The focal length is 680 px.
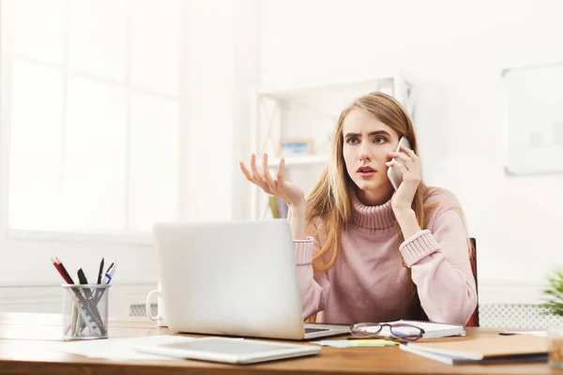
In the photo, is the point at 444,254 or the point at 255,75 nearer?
the point at 444,254

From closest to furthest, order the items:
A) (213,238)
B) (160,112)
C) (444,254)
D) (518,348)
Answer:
1. (518,348)
2. (213,238)
3. (444,254)
4. (160,112)

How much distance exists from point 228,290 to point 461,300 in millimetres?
600

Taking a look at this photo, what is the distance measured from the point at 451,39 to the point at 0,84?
1.94 metres

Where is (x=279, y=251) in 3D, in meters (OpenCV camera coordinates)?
(0.00, 0.10, 1.10)

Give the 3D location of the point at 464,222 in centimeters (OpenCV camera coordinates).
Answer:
(47, 9, 175)

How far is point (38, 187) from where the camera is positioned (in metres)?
2.75

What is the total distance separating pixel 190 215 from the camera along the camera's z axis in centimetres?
349

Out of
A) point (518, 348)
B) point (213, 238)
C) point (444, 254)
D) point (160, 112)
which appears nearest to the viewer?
point (518, 348)

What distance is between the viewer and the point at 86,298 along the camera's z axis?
121 cm

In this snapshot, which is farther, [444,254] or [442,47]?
[442,47]

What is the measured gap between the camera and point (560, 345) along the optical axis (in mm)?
777

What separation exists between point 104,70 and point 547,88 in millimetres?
1961

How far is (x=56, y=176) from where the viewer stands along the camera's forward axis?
9.32 ft

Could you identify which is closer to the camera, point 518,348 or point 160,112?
point 518,348

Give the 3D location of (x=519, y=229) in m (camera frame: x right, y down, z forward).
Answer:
(1.02, 0.18, 2.90)

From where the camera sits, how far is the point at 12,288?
248 centimetres

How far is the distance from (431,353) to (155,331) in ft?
2.04

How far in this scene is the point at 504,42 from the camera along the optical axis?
9.83 ft

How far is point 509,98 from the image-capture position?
2.94 metres

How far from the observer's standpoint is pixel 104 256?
2902 millimetres

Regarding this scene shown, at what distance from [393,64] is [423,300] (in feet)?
6.33

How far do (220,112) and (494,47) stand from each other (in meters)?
1.36
